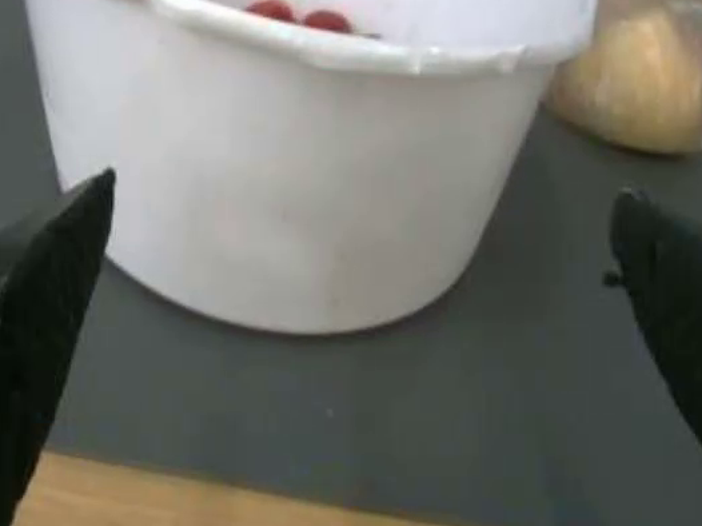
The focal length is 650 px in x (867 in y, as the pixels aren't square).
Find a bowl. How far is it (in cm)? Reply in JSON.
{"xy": [286, 90], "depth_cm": 17.2}
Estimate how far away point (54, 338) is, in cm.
10.3
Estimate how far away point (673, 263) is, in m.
0.108
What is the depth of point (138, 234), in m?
0.219
